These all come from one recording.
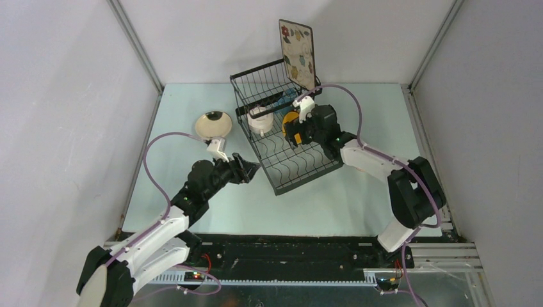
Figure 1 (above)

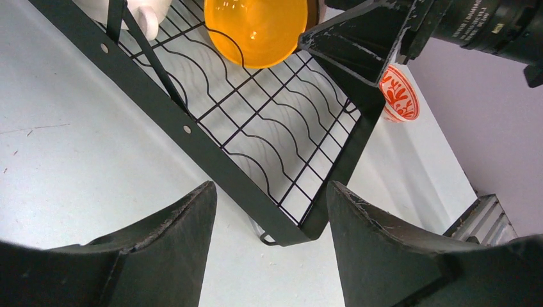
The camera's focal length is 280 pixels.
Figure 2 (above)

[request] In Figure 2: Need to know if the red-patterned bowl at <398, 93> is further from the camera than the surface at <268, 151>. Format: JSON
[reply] {"estimate": true}
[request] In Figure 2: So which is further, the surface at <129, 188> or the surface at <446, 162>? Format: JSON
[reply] {"estimate": "surface at <446, 162>"}
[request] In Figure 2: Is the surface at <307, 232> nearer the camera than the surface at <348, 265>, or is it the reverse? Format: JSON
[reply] {"estimate": "surface at <348, 265>"}
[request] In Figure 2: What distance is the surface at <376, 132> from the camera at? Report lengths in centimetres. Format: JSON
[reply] {"estimate_cm": 50.2}
